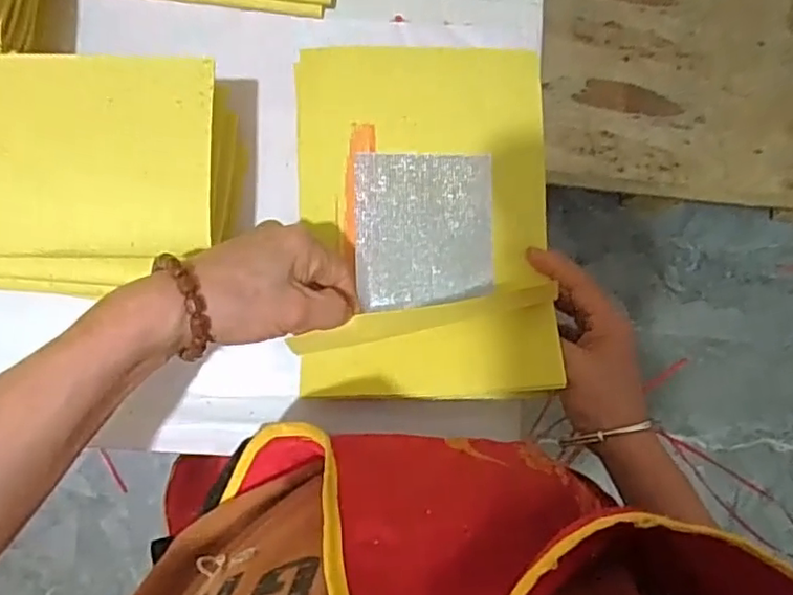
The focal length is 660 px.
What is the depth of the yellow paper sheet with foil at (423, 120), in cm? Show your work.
Endpoints: (425, 48), (425, 399)
True size ≈ 22.1 cm
Size in pixels = 399 - 48 = 351 px
Distance from the camera = focal length × true size / size in pixels = 660 × 22.1 / 351 = 41.6 cm
